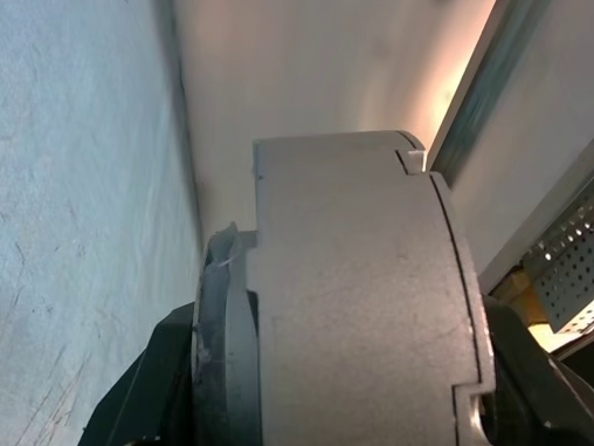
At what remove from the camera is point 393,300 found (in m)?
0.07

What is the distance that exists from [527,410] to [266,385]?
0.117 ft

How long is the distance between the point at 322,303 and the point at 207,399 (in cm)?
2.3

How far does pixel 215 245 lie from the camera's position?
0.299 ft

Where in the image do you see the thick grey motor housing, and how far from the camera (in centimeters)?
[361,333], 6.4 centimeters

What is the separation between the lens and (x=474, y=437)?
62mm

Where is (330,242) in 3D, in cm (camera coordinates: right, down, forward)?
(0.5, 0.3, 7.1)

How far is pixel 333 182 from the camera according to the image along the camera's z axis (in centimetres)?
7.8

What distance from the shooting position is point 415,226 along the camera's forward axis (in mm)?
74

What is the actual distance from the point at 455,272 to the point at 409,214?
0.01 metres

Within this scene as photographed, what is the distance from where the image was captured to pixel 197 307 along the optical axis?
77 mm

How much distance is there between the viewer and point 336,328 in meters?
0.06

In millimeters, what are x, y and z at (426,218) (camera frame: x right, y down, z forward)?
(21, -1, 75)

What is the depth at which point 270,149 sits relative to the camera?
0.09 meters
